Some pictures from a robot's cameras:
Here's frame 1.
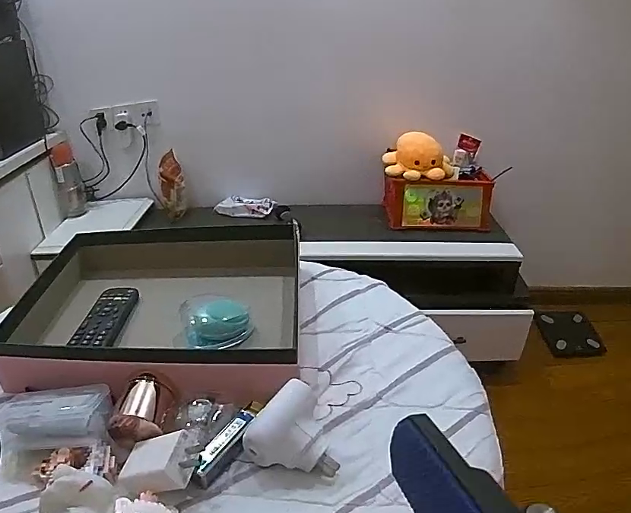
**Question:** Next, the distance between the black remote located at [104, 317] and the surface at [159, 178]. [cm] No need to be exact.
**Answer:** 110 cm

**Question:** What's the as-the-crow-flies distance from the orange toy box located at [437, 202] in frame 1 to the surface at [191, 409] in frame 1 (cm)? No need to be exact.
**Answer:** 118 cm

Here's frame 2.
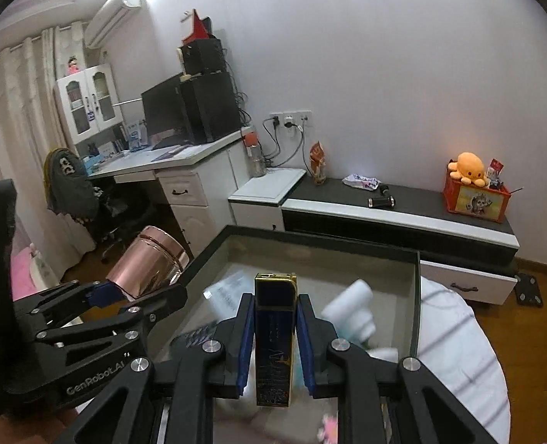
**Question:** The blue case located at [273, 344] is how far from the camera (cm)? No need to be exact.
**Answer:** 10 cm

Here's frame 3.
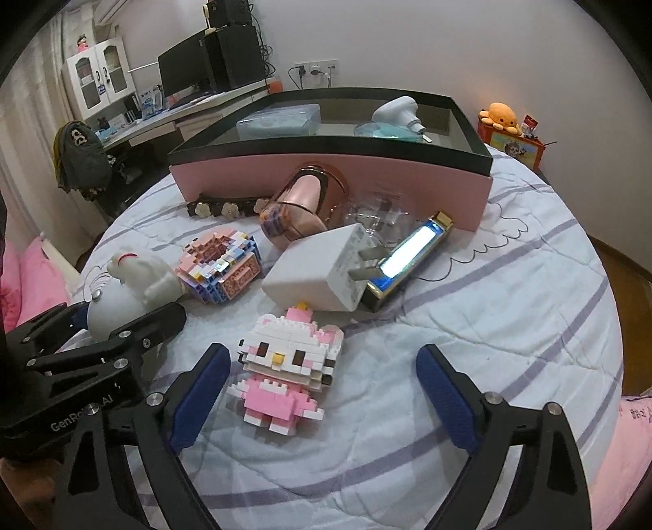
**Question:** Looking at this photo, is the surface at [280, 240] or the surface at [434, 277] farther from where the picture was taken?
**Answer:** the surface at [280, 240]

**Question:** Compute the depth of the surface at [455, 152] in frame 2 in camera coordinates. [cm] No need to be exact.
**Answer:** 91 cm

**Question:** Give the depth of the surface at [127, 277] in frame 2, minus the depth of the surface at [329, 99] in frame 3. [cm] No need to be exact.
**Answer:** -18 cm

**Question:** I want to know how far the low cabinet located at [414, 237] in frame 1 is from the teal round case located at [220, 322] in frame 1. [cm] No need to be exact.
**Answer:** 103 cm

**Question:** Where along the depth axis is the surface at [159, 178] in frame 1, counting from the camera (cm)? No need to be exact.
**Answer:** 146 cm

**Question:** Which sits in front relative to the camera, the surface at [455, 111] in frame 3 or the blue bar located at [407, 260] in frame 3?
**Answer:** the blue bar located at [407, 260] in frame 3

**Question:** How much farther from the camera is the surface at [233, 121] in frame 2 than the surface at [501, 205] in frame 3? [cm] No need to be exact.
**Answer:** 109 cm

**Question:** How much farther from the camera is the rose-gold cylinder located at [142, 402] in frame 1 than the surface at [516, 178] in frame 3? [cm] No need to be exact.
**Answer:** 12 cm

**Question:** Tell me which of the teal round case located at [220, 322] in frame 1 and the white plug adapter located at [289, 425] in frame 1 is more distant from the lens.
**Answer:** the teal round case

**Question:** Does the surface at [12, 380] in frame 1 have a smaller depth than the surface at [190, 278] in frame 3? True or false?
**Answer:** false

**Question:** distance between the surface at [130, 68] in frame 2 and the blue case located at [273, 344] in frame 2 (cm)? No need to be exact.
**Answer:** 238 cm

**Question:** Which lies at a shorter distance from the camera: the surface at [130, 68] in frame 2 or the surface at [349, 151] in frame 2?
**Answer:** the surface at [349, 151] in frame 2

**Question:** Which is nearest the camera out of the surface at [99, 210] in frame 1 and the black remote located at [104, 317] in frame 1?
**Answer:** the black remote located at [104, 317] in frame 1

